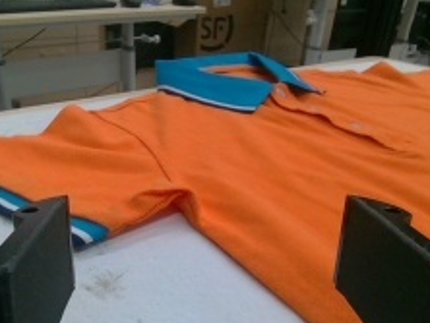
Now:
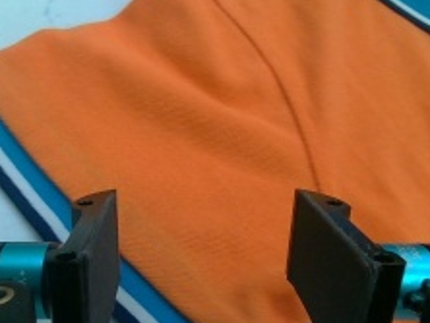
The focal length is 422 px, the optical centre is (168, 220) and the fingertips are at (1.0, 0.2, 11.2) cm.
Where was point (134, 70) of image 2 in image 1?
[50, 145]
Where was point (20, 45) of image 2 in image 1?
out of view
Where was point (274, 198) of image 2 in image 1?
[135, 179]
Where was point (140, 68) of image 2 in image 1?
[54, 145]
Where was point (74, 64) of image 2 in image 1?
[15, 147]
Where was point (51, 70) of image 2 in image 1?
[2, 150]
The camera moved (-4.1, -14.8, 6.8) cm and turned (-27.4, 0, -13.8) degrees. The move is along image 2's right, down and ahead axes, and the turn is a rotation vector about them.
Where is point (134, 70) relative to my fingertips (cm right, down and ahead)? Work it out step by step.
Same point in image 1: (50, 145)
Lens distortion: small
With the camera's turn undone = (50, 145) rotated by (27.4, 0, 13.8) degrees = (75, -139)
Disparity in y = -139 − 70 = -209 px
Pixels from centre = -139 − 220 = -359 px
Depth = (focal length × move down − pixels from centre × move ahead) ÷ disparity = (422 × (-14.8) − (-359) × 6.8) ÷ (-209) = (-6245.6 − (-2441.2)) ÷ (-209) = -3804.4 ÷ (-209) = 18.2 cm
Right of the camera = (x − centre x) × depth ÷ focal length = (134 − 168) × 18.2 ÷ 422 = -1.5 cm
Down from the camera = (y − centre y) × depth ÷ focal length = (70 − 220) × 18.2 ÷ 422 = -6.5 cm
From the fingertips = (right, down, depth) − fingertips = (-1.5, -6.5, 18.2) − (1.0, 0.2, 11.2) = (-2.5, -6.7, 7.0) cm
Between the fingers? no
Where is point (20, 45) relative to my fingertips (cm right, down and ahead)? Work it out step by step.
Same point in image 1: out of view, so can't triangulate
Depth ≈ 17.0 cm
Right of the camera = (x − centre x) × depth ÷ focal length = (20 − 168) × 17.0 ÷ 422 = -6.0 cm
Down from the camera = (y − centre y) × depth ÷ focal length = (45 − 220) × 17.0 ÷ 422 = -7.0 cm
From the fingertips = (right, down, depth) − fingertips = (-6.0, -7.0, 17.0) − (1.0, 0.2, 11.2) = (-7.0, -7.2, 5.8) cm
Between the fingers? no
